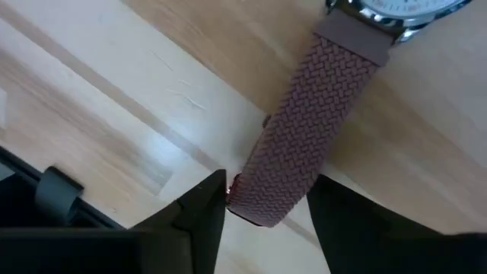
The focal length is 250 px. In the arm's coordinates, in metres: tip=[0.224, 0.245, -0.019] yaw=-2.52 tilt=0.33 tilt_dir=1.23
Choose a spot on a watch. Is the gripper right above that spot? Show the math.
Watch: at (327, 90)
Spot straight below the gripper: (268, 181)
Offset right in the image ≈ 0.018 m
Offset up in the image ≈ 0.050 m
Image right, in the arm's axes = (cos(yaw), sin(yaw)) = (cos(-2.52), sin(-2.52)) = (-0.813, -0.582)
Image up, in the arm's axes = (-sin(yaw), cos(yaw)) = (0.582, -0.813)
Move = offset right * image right + offset up * image up = 0.018 * (-0.813, -0.582) + 0.050 * (0.582, -0.813) = (0.014, -0.051) m
Goal = tip + move = (0.224, 0.245) + (0.014, -0.051) = (0.238, 0.194) m
Distance to move = sqrt(0.014^2 + (-0.051)^2) = 0.053 m
Lined up (within 0.02 m)? 0.053 >= 0.02, so no
